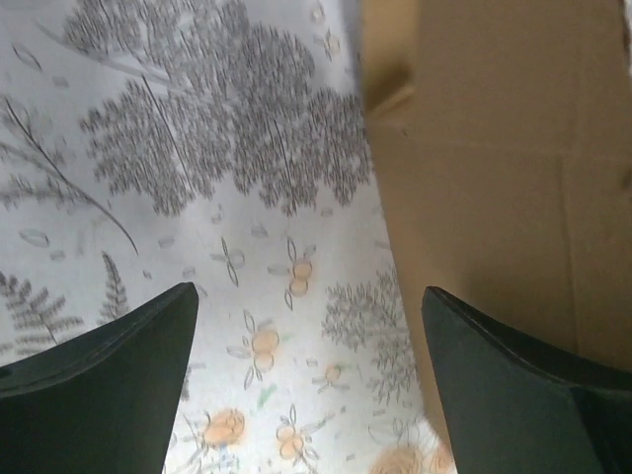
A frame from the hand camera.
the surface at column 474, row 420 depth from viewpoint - 4.0in
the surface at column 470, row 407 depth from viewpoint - 4.1in
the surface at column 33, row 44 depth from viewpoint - 5.4in
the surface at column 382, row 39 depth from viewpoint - 6.6in
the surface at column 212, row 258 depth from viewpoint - 6.9in
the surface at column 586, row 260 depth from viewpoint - 3.8in
